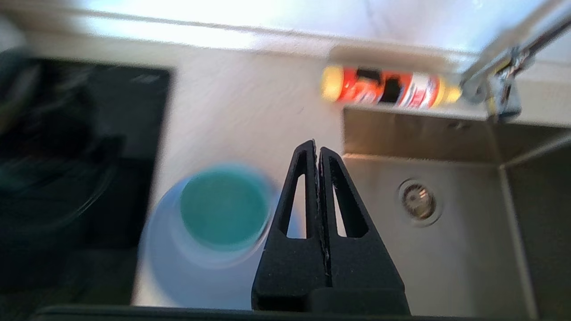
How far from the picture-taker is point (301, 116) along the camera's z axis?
49.4 cm

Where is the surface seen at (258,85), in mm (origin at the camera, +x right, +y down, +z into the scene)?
(-49, -136, 502)

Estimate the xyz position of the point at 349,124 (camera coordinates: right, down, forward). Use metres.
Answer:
(0.122, -0.078, 0.569)

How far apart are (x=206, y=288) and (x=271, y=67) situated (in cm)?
37.1

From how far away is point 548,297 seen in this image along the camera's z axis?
61.3 centimetres

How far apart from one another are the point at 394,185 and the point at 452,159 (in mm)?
168

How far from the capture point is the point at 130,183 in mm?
413

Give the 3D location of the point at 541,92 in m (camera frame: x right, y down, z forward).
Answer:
(0.519, -0.145, 0.588)

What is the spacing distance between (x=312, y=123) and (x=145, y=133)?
0.27 metres

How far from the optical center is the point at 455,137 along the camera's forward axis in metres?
0.62

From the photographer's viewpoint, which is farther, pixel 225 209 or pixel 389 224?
pixel 389 224

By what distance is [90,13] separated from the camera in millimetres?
445

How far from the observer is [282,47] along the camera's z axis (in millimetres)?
515

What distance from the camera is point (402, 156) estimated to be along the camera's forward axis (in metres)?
0.71

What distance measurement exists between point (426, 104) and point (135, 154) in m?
0.48

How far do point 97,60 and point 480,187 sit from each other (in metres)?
0.87

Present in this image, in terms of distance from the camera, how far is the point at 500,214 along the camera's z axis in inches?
28.07

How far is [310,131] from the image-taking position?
487 millimetres

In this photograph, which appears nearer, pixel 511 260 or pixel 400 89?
pixel 400 89

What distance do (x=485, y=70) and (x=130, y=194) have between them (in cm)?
60.8

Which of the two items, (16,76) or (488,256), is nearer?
(16,76)
